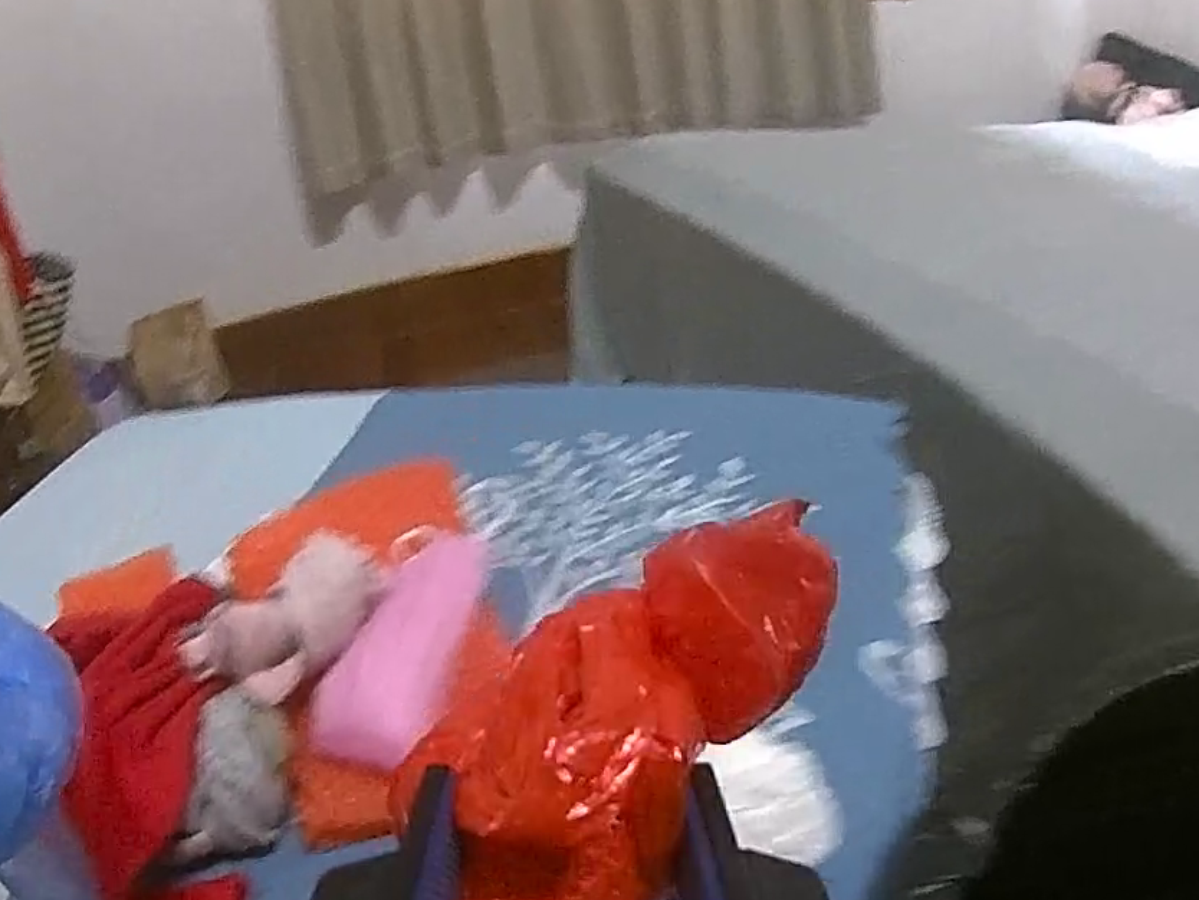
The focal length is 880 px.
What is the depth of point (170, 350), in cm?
198.3
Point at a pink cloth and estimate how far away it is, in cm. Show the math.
Position in the image: (377, 698)
Endpoints: (367, 623), (451, 679)
Size in the image = √((451 - 367)² + (679 - 623)²) = 101 px
Real size ≈ 3.5 cm
Depth = focal length · real size / size in the image = 880 · 3.5 / 101 = 30.5 cm
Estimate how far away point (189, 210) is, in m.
1.928
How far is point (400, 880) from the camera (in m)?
0.092
